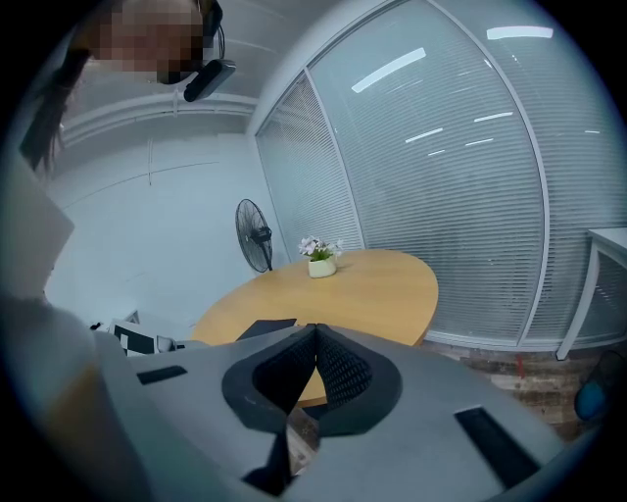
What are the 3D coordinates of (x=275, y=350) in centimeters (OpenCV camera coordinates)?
(-2.0, 4.9, 6.4)

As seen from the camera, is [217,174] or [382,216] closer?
[382,216]

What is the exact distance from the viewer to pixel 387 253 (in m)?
0.735

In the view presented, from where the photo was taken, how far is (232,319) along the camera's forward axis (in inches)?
18.18

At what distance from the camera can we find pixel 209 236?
145.9 cm

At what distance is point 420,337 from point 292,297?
42.6 cm

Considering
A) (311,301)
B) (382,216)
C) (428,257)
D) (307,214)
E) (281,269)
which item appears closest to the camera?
(311,301)

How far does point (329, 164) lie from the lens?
3.352 ft

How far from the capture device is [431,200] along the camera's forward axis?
2.121 ft

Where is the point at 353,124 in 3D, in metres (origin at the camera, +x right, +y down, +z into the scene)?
(0.242, -0.842, 0.781)

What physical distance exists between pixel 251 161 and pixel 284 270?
1.697 metres

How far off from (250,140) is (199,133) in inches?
28.26

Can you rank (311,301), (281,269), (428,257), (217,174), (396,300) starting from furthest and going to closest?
(217,174) > (281,269) > (428,257) > (311,301) > (396,300)

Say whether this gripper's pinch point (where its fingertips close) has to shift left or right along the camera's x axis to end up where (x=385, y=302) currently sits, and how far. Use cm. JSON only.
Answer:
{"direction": "right", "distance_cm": 18.7}

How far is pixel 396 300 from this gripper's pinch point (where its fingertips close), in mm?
330

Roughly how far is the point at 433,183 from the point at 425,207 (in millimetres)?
133

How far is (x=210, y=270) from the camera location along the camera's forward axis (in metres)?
1.455

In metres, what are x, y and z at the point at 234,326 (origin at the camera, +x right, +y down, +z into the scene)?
(-0.262, 0.241, 0.407)

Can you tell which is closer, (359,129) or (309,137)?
(359,129)

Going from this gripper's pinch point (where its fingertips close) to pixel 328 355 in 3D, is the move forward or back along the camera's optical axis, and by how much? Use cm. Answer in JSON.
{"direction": "back", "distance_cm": 3.0}

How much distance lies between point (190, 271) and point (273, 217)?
45.88 inches

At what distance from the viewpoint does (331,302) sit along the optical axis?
0.435m

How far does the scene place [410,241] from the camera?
799mm

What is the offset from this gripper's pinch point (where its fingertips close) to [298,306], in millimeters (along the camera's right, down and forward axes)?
(-52, 125, 355)

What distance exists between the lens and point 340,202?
1069mm

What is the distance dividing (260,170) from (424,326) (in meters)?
2.111

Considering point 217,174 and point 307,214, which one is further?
point 217,174
